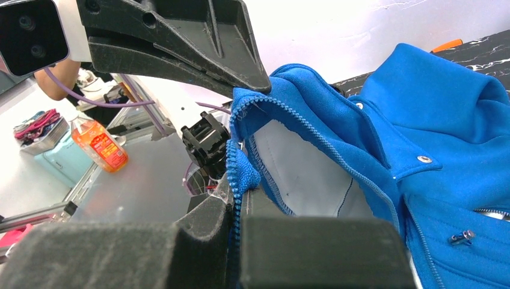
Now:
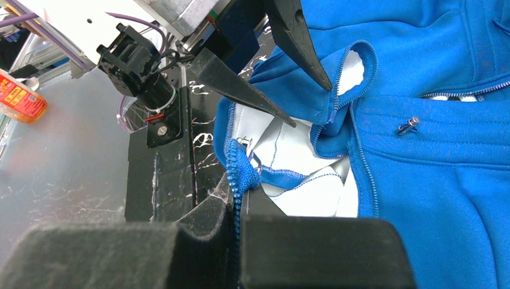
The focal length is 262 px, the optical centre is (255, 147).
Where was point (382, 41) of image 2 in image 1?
[435, 150]
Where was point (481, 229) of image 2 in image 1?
out of view
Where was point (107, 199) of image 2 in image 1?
hidden
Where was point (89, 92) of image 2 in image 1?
[163, 154]
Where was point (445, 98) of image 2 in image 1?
[501, 216]
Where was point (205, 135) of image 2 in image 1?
hidden
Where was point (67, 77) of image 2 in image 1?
[147, 138]
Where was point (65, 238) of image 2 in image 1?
on the gripper
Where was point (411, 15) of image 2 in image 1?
[464, 132]
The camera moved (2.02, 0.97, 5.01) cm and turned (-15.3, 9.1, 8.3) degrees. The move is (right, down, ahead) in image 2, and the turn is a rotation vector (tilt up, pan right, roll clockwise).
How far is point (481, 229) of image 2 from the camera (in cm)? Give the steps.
In image 1: out of view, so can't triangulate
Depth by eye ~ 20.6 cm
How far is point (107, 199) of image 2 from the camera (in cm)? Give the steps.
In image 1: hidden, so can't triangulate
Depth by eye ~ 43.8 cm
